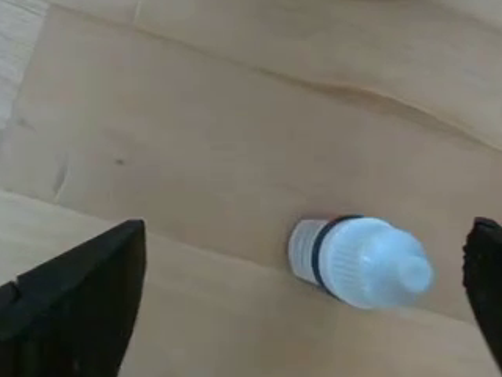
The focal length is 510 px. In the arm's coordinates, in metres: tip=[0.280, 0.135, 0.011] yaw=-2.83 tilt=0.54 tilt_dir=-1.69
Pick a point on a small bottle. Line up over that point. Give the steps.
Small bottle: pixel (355, 256)
Where the gripper would land: (256, 238)
Offset right in the image ≈ 0.010 m
Offset up in the image ≈ -0.003 m
Image right, in the arm's axes = (cos(yaw), sin(yaw)) = (cos(-2.83), sin(-2.83)) = (-0.952, -0.307)
Image up, in the arm's axes = (-sin(yaw), cos(yaw)) = (0.307, -0.952)
Move = offset right × image right + offset up × image up = 0.010 × (-0.952, -0.307) + (-0.003) × (0.307, -0.952) = (-0.010, 0.000) m
Goal = tip + move = (0.280, 0.135) + (-0.010, 0.000) = (0.270, 0.135) m
Length of the move = √((-0.010)² + 0.000²) = 0.010 m
Already lined up (within 0.02 m)? 0.010 < 0.02, so yes
